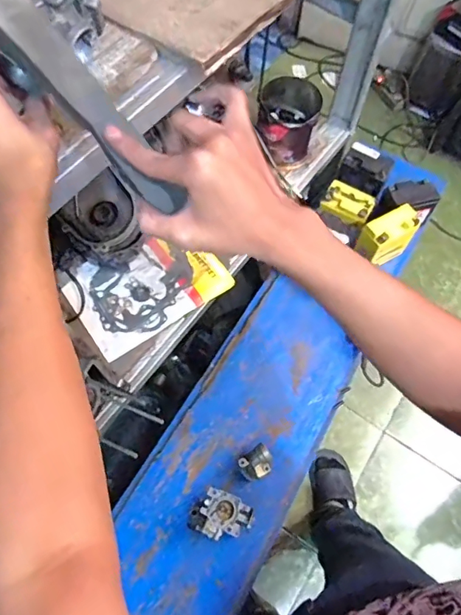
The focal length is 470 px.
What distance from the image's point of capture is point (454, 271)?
1.638m

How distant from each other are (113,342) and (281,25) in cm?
168.7

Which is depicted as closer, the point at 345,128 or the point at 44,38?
the point at 44,38

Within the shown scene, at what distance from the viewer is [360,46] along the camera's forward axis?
1098 millimetres

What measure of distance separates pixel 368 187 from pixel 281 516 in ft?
2.425

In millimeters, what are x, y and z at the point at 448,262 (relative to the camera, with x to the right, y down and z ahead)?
(765, -157, 1649)

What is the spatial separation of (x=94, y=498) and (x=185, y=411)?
25.74 inches

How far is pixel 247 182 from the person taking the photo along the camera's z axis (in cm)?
34.5

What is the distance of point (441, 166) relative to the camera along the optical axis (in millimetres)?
1833

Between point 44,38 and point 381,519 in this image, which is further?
point 381,519

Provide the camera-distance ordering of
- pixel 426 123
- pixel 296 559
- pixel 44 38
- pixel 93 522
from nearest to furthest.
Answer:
pixel 93 522 → pixel 44 38 → pixel 296 559 → pixel 426 123

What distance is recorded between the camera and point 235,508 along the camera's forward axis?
2.648 feet

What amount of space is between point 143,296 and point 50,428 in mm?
707

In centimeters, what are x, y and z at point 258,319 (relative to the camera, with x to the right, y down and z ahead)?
(6.0, 2.6, 101.5)

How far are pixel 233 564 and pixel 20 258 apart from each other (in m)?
0.685

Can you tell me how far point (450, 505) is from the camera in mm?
1293

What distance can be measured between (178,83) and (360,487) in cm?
119.6

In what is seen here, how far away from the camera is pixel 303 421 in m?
0.934

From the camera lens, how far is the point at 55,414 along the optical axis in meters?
0.309

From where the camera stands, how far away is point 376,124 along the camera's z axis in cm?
189.4

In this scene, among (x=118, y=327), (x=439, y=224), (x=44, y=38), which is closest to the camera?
(x=44, y=38)

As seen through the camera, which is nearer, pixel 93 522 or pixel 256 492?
pixel 93 522

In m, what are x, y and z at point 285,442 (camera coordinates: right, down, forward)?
(0.106, 0.260, 0.905)
